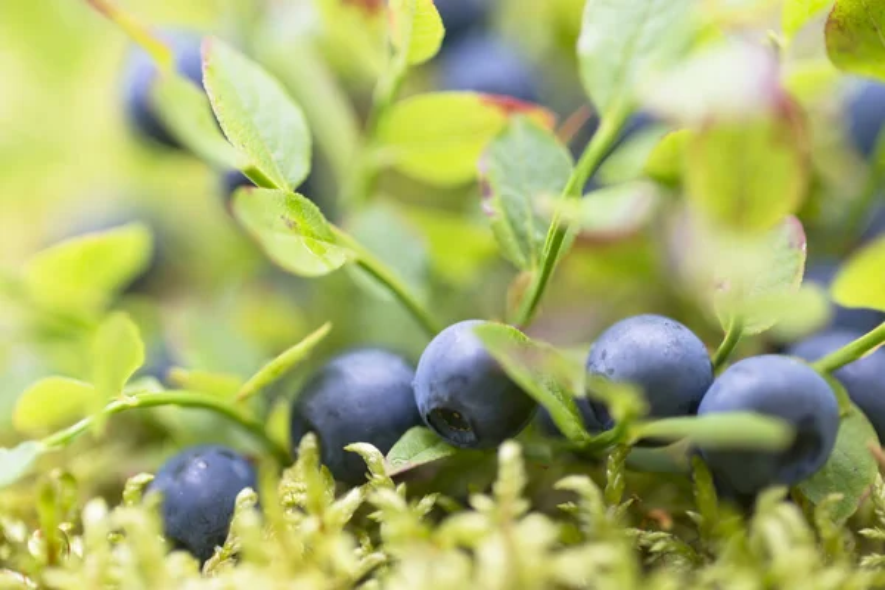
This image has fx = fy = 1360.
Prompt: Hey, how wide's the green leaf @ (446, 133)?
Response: 0.3 inches.

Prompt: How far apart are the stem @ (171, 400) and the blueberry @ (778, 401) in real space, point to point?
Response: 1.4 inches.

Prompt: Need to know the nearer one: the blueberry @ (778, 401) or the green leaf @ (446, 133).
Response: The blueberry.

